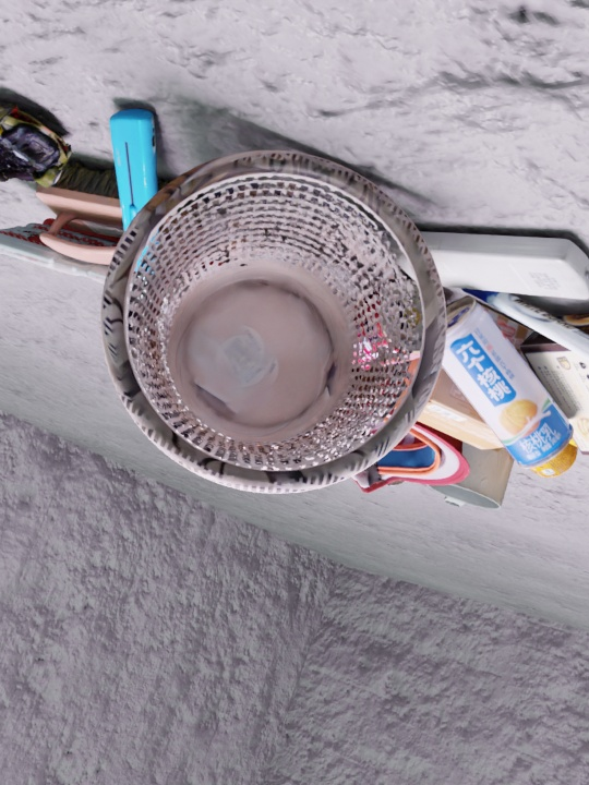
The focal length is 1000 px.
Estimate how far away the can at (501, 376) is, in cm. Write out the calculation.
Edge pixels: (449, 308), (561, 473)
Real span across the view ≈ 15.4 cm
Span in the image = √((561 - 449)² + (473 - 308)²) = 199 px
Distance = focal length × real span / span in the image = 1000 × 15.4 / 199 = 77.4 cm
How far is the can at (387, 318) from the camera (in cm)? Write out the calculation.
Edge pixels: (409, 280), (409, 368)
Real span across the view ≈ 7.4 cm
Span in the image = 368 - 280 = 88 px
Distance = focal length × real span / span in the image = 1000 × 7.4 / 88 = 84.1 cm
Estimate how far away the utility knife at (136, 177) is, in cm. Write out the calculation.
Edge pixels: (116, 111), (129, 226)
Real span across the view ≈ 8.8 cm
Span in the image = √((129 - 116)² + (226 - 111)²) = 116 px
Distance = focal length × real span / span in the image = 1000 × 8.8 / 116 = 75.9 cm
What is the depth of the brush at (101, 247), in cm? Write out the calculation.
Edge pixels: (47, 203), (198, 169)
Real span across the view ≈ 12.6 cm
Span in the image = √((198 - 47)² + (203 - 169)²) = 155 px
Distance = focal length × real span / span in the image = 1000 × 12.6 / 155 = 81.3 cm
